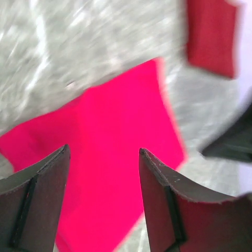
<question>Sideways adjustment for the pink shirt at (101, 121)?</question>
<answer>left: 0.9 cm</answer>
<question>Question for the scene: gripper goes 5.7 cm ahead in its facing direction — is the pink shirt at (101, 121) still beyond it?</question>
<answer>yes</answer>
